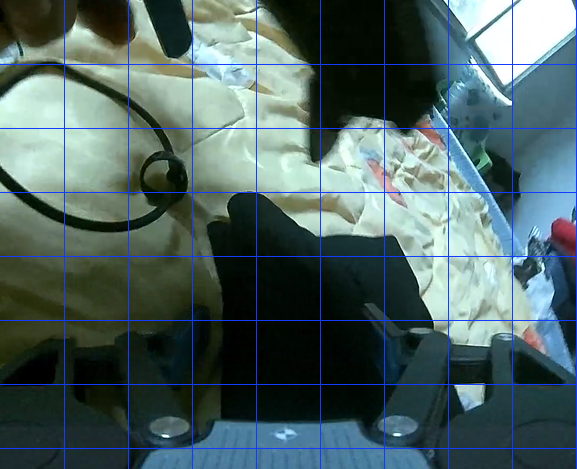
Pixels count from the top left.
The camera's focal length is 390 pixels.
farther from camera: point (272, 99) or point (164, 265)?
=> Point (272, 99)
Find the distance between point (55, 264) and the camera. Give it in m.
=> About 0.120 m
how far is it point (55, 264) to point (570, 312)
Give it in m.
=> About 1.886 m
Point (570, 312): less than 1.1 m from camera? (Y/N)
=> N
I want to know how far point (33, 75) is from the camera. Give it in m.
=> About 0.154 m
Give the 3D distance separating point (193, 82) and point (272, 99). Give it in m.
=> About 0.092 m
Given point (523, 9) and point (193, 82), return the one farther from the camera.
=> Point (523, 9)
